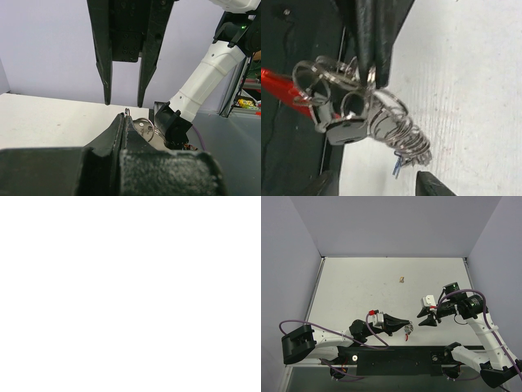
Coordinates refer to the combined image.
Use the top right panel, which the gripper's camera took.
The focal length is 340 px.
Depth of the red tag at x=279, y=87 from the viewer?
191 mm
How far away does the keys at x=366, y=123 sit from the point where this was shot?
161 mm
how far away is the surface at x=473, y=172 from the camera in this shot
413 mm
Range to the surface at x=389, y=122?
166 mm
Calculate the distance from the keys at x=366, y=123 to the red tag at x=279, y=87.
61 mm
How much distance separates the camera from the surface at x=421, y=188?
121 mm
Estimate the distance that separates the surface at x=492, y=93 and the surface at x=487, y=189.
123 mm
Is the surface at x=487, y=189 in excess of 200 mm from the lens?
yes
